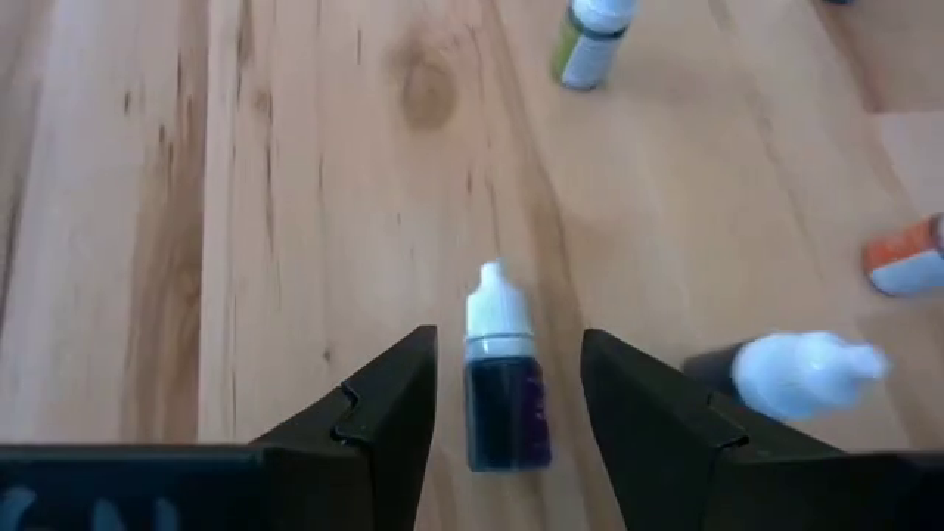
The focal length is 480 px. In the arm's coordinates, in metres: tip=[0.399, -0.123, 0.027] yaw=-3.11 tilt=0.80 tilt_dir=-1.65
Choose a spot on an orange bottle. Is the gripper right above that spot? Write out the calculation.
Orange bottle: at (901, 258)
Spot straight below the gripper: (519, 353)
Offset right in the image: about 0.111 m
Offset up in the image: about 0.031 m
Image right, in the arm's axes = (cos(yaw), sin(yaw)) = (cos(-3.11), sin(-3.11)) = (-1.000, -0.032)
Image up, in the arm's axes = (-sin(yaw), cos(yaw)) = (0.032, -1.000)
Move = offset right * image right + offset up * image up = 0.111 * (-1.000, -0.032) + 0.031 * (0.032, -1.000) = (-0.110, -0.035) m
Goal = tip + move = (0.399, -0.123) + (-0.110, -0.035) = (0.289, -0.158) m
Length of the move = sqrt((-0.110)^2 + (-0.035)^2) = 0.115 m
Lined up (within 0.02 m)? 0.115 >= 0.02, so no
